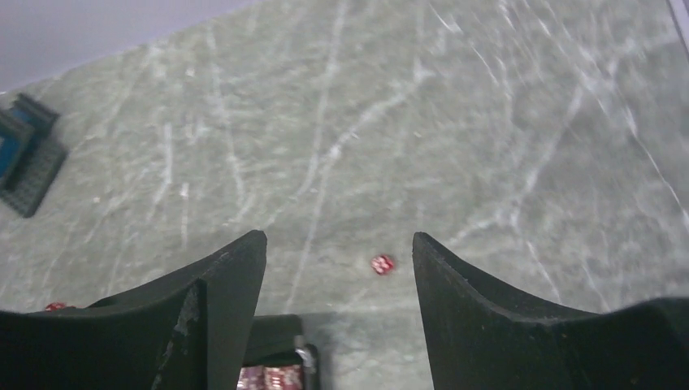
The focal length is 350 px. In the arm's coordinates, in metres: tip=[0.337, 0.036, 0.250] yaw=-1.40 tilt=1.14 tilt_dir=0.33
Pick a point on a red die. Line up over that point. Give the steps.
Red die: pixel (381, 262)
Going straight down, the gripper lands at: (424, 263)
Offset right in the picture ≈ -0.047 m
Offset up in the picture ≈ 0.002 m
Picture right, in the arm's axes = (cos(yaw), sin(yaw)) = (cos(-1.40), sin(-1.40)) = (0.170, -0.985)
Picture up, in the arm's axes = (-sin(yaw), cos(yaw)) = (0.985, 0.170)
Move = offset right × picture right + offset up × picture up = -0.047 × (0.170, -0.985) + 0.002 × (0.985, 0.170) = (-0.006, 0.047) m
New position = tip + move = (0.337, 0.036) + (-0.006, 0.047) = (0.331, 0.083) m
Length of the move = √((-0.006)² + 0.047²) = 0.047 m
Lined up before moving (within 0.02 m)? 0.047 ≥ 0.02, so no
